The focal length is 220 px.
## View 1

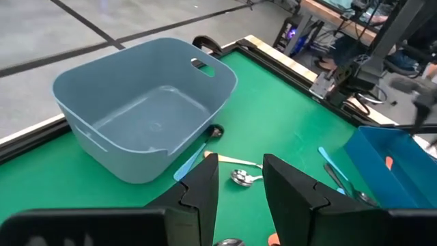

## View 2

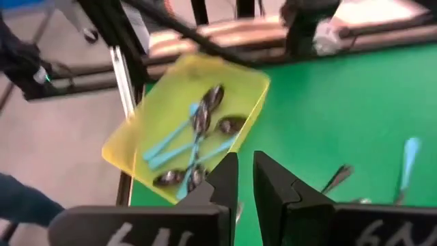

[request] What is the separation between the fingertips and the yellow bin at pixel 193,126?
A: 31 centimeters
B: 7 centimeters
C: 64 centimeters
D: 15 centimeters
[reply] A: 31 centimeters
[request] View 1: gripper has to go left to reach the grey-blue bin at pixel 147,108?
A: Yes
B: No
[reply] A: Yes
